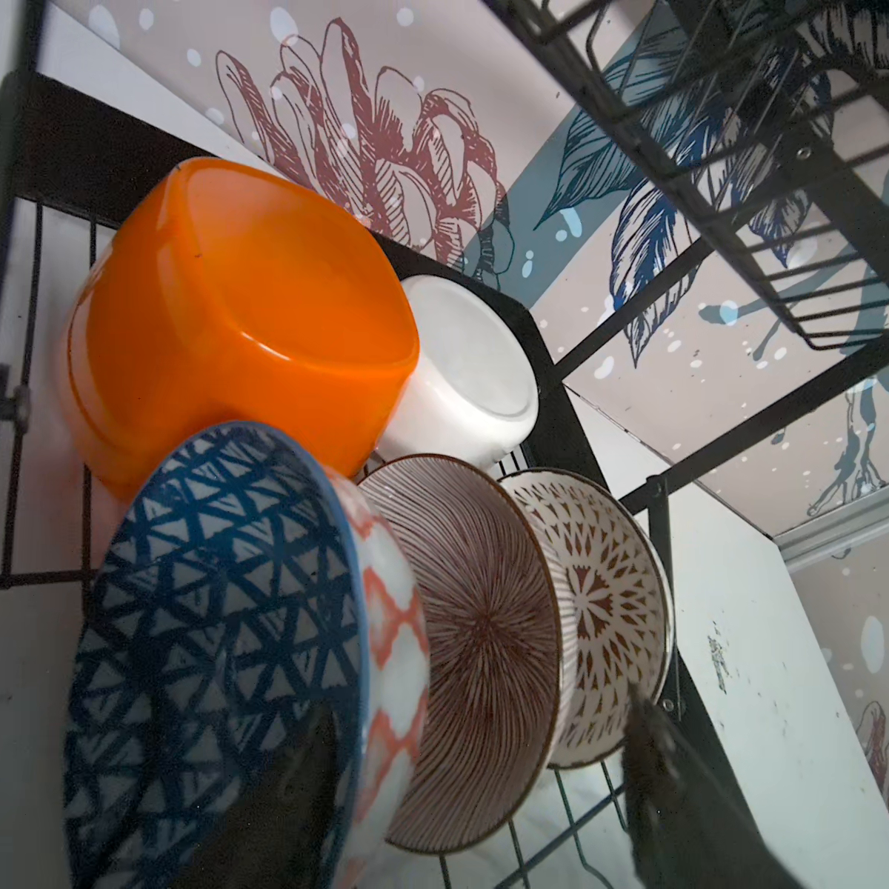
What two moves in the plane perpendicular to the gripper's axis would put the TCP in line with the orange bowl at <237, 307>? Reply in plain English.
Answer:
To line the gripper up with the orange bowl at <237, 307> in its own frame, it should move 6.7cm to the left and 5.5cm up.
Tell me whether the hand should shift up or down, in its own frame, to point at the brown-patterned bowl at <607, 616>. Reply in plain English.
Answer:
In the gripper's frame, the vertical direction toward the brown-patterned bowl at <607, 616> is down.
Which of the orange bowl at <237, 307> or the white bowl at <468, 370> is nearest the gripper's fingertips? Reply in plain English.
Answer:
Of the orange bowl at <237, 307> and the white bowl at <468, 370>, the one with less distance to the fingertips is the orange bowl.
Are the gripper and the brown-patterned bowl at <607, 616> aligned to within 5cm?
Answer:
No
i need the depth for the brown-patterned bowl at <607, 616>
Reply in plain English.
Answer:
The scene depth at the brown-patterned bowl at <607, 616> is 22.6cm.
